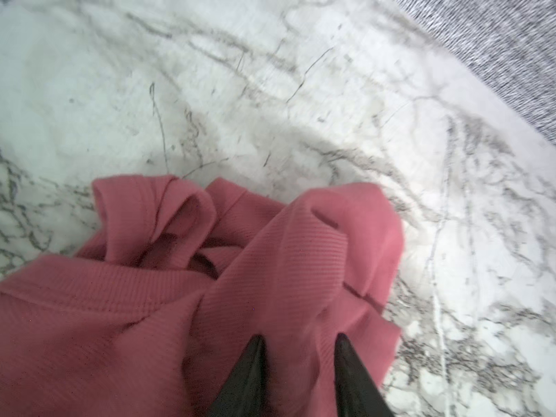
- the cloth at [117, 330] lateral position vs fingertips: 7.4 centimeters left
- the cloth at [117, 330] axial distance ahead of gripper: 0.6 centimeters
